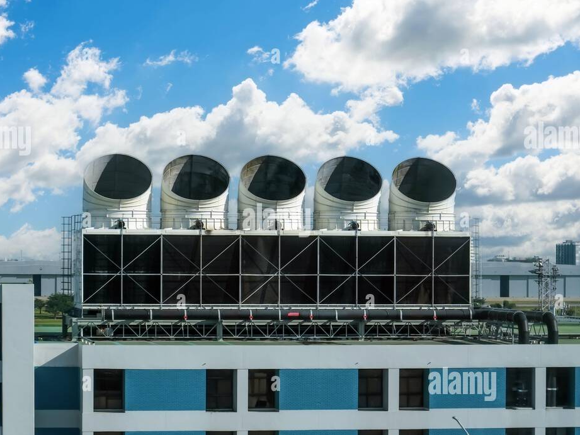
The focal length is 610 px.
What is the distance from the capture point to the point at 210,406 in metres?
25.0

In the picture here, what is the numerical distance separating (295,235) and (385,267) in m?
5.14

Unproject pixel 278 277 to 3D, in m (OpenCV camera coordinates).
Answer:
(-0.58, 3.07, 30.87)

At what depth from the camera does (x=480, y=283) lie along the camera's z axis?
35.6 metres

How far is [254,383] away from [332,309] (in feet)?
24.0

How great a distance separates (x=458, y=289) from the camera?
32833 millimetres

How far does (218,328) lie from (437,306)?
11759 mm

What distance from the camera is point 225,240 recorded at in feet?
100

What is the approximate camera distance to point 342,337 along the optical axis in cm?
3119

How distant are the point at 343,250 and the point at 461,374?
8.77m

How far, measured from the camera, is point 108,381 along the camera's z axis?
81.3ft

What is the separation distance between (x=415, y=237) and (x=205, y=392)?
14086 mm

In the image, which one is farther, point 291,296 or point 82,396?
point 291,296

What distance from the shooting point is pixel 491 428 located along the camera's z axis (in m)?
26.2

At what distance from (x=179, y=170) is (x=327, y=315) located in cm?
1106

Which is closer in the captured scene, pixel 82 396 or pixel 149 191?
pixel 82 396

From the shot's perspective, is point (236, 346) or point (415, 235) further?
point (415, 235)

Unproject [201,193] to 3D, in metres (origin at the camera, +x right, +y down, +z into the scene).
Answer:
(-4.75, -1.27, 32.39)

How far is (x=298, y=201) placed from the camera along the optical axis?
32.5 metres

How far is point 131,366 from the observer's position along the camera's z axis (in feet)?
80.9

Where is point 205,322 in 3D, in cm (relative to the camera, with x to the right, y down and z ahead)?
(-422, 523, 2997)
